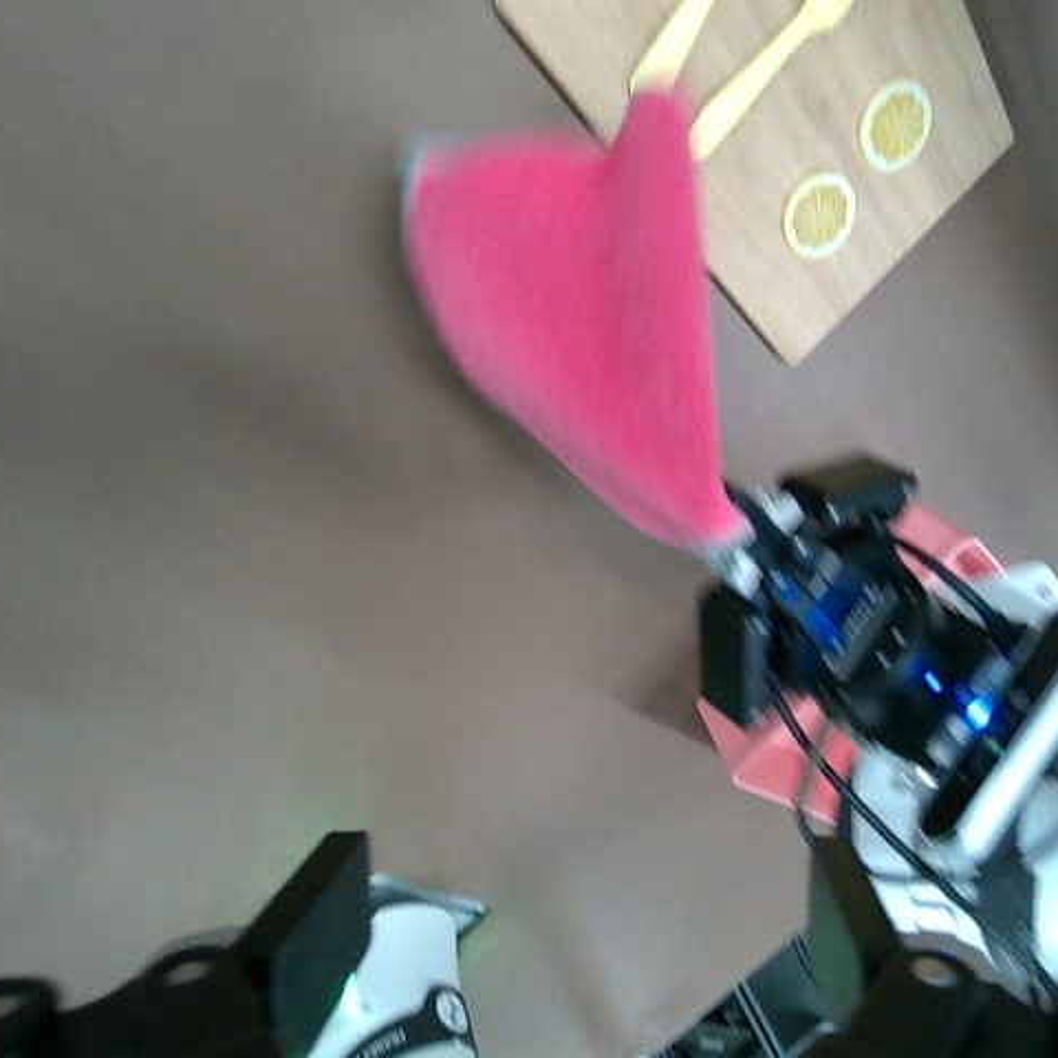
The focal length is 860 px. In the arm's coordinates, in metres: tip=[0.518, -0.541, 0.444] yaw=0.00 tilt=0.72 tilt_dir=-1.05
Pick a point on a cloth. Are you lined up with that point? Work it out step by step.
Cloth: at (571, 329)
Where the gripper would land if lowered vertically: (300, 187)
Gap right in the image ≈ 0.083 m
Gap up in the image ≈ -0.011 m
Image right, in the arm's axes = (cos(yaw), sin(yaw)) = (cos(0.00), sin(0.00)) = (1.000, 0.000)
Image up, in the arm's axes = (-sin(yaw), cos(yaw)) = (0.000, 1.000)
Move = gap right × image right + gap up × image up = 0.083 × (1.000, 0.000) + (-0.011) × (0.000, 1.000) = (0.083, -0.011) m
Target = tip + move = (0.518, -0.541) + (0.083, -0.011) = (0.601, -0.552) m
Distance to move = √(0.083² + (-0.011)²) = 0.084 m
Lined up (within 0.02 m)? 0.084 ≥ 0.02, so no
